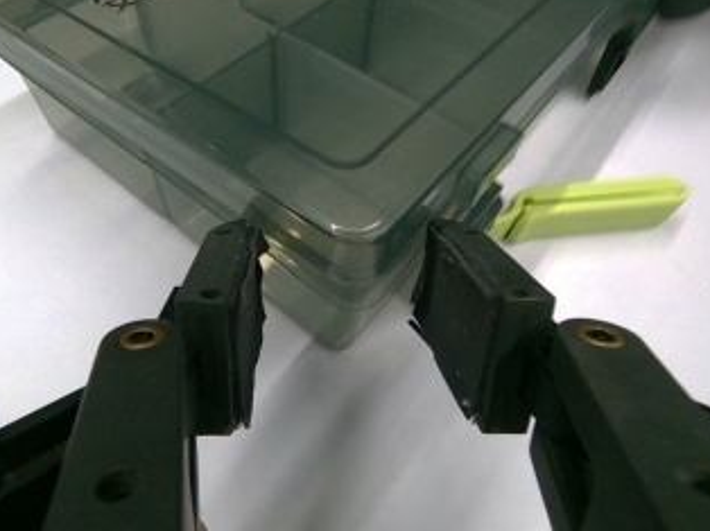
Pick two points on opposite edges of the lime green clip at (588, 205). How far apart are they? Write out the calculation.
Actual size ~ 1.6 cm
Endpoints: (586, 181), (592, 232)
Size in pixels = sqrt((592 - 586)**2 + (232 - 181)**2) = 51 px
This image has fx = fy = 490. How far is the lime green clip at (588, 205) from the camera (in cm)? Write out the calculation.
Depth = focal length * actual size / size in pixels = 490 * 1.6 / 51 = 15.4 cm
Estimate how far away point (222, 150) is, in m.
0.096
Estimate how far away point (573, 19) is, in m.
0.131
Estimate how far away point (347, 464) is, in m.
0.114
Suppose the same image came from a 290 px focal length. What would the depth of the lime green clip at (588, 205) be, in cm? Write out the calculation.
Depth = focal length * actual size / size in pixels = 290 * 1.6 / 51 = 9.1 cm
